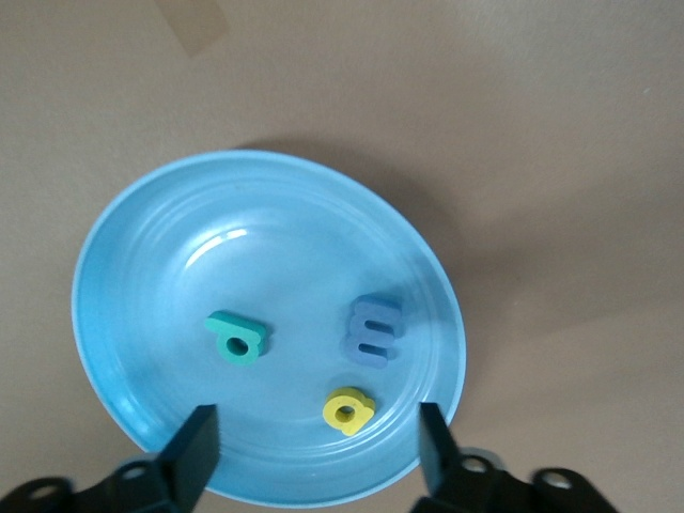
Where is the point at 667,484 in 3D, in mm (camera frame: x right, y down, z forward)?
(177, 123, 226)

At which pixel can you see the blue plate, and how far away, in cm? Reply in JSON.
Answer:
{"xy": [129, 246], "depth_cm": 20.4}

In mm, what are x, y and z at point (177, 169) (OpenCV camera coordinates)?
(-72, -40, 178)

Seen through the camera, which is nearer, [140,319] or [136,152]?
[136,152]

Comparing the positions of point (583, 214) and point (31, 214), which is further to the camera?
point (31, 214)

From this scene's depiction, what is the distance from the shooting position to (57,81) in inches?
7.61

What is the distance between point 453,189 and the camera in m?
0.188

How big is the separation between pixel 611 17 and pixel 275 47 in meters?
0.134

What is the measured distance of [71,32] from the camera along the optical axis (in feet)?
0.607

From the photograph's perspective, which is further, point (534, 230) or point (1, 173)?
point (1, 173)

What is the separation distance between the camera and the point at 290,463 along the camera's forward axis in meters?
0.241

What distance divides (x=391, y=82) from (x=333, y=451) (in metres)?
0.196

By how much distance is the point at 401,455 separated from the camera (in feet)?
0.719

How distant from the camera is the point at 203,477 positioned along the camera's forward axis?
138mm

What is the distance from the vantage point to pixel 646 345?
201mm

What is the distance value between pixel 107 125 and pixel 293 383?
16.1cm

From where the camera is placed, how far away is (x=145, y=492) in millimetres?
100

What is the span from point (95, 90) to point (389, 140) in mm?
140
